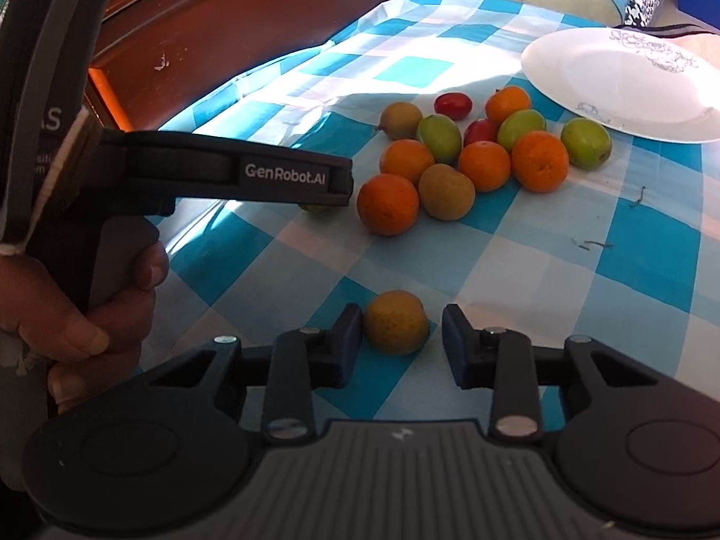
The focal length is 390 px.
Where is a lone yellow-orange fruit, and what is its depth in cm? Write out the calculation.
Location: (396, 323)
Edges: (397, 289), (397, 355)
Span in pixels = 355 - 289 = 66 px
Physical span: about 2.5 cm
Depth = focal length * physical span / span in pixels = 390 * 2.5 / 66 = 14.8 cm
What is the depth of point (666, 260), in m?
0.169
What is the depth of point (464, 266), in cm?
19.0
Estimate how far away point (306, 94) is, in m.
0.339
